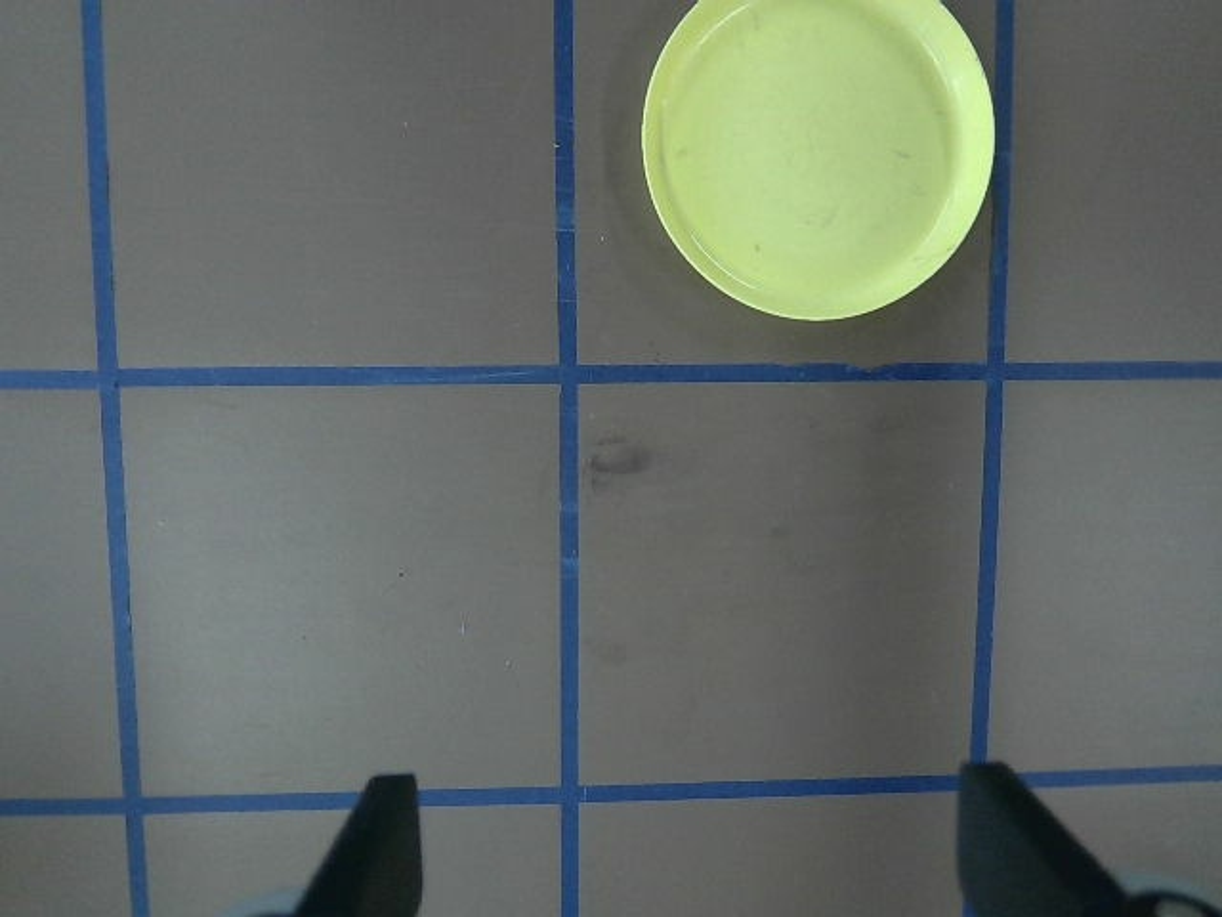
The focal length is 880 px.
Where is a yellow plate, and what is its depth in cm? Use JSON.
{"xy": [816, 132], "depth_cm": 47.2}
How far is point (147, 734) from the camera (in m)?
0.494
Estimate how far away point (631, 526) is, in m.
0.494
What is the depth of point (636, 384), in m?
0.485
